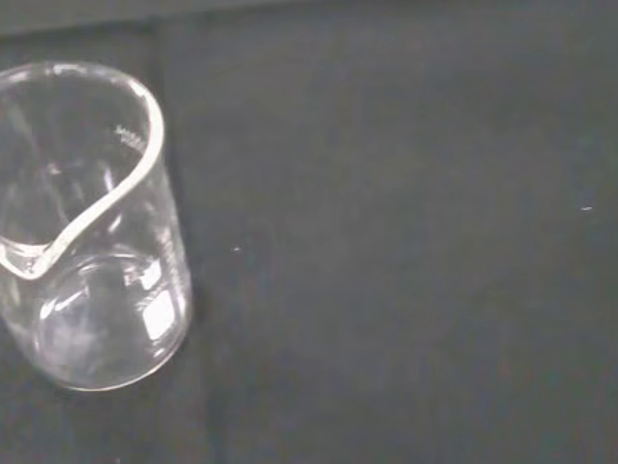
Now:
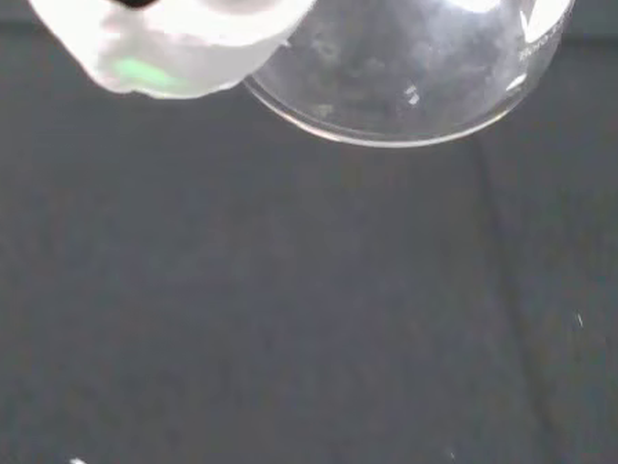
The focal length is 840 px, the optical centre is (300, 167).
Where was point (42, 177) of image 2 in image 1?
out of view
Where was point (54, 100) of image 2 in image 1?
out of view
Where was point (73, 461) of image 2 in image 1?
out of view
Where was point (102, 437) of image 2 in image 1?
out of view
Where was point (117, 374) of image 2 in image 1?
out of view
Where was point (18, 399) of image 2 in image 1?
out of view
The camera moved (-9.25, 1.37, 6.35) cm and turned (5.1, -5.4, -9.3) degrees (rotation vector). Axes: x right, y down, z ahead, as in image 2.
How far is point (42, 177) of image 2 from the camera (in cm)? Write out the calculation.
In image 1: out of view, so can't triangulate
Depth ~ 30.9 cm
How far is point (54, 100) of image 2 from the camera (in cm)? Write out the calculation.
In image 1: out of view, so can't triangulate
Depth ~ 33.9 cm
